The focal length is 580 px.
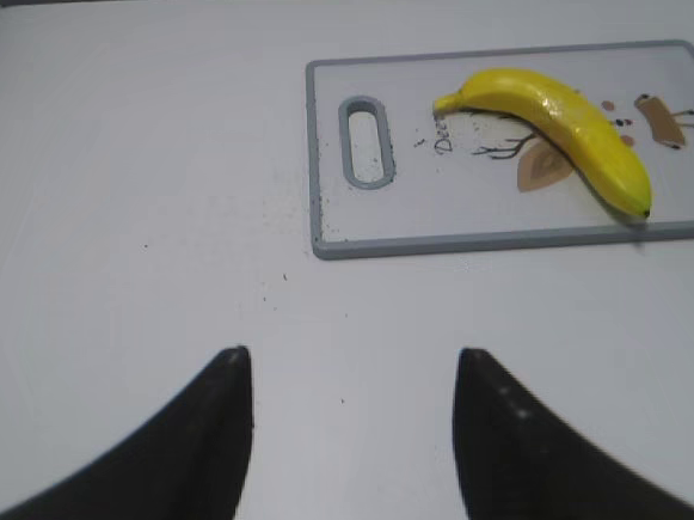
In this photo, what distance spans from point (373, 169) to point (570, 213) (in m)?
0.153

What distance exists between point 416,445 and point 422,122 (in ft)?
0.908

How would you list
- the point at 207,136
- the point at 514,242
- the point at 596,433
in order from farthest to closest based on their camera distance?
the point at 207,136 > the point at 514,242 > the point at 596,433

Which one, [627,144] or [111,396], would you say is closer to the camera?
[111,396]

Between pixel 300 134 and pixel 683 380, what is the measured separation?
13.14 inches

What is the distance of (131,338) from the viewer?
38.9cm

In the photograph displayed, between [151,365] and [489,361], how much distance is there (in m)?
0.308

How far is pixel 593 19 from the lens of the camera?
58.1 centimetres

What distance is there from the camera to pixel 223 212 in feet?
1.486

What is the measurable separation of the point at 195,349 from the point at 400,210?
7.02 inches

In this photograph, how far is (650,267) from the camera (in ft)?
1.321

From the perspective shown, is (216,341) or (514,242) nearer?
(216,341)

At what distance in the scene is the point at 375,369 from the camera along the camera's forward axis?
0.367 meters

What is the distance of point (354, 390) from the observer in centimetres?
36.0

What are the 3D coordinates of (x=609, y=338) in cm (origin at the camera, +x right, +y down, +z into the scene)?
(16.4, 4.9, 37.2)

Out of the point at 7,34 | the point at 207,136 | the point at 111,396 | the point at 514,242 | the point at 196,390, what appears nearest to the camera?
the point at 196,390

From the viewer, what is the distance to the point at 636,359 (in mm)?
363

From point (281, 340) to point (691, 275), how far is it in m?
0.276

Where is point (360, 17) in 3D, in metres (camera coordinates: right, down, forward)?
(0.014, -0.254, 0.608)

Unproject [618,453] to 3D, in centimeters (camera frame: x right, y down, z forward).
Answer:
(14.9, 10.6, 33.0)

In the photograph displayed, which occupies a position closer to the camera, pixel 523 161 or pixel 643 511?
pixel 643 511

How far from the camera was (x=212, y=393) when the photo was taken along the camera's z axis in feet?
0.316

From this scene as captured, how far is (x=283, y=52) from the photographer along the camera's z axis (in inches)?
22.76
